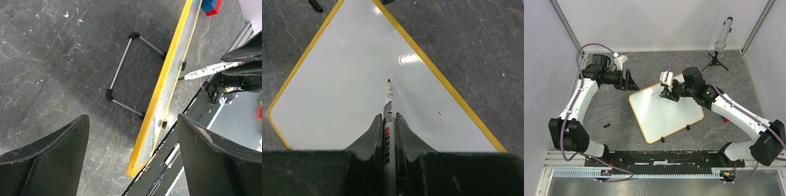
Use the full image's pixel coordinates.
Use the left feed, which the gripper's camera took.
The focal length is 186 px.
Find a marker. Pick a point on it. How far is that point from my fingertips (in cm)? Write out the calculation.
Where the fingertips would meet: pixel (132, 117), depth ≈ 14.9 cm
Marker: pixel (207, 70), depth ≈ 20.7 cm
Ahead = object depth - fingertip depth = 20.7 - 14.9 = 5.8 cm
Right of the fingertips ≈ 8.3 cm
Down from the fingertips ≈ -4.6 cm
Straight-line distance = √(ahead² + right² + down²) = √(5.8² + 8.3² + (-4.6)²) = 11.1 cm
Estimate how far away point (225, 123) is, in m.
0.654
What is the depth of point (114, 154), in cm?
38.7
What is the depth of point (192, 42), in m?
0.524
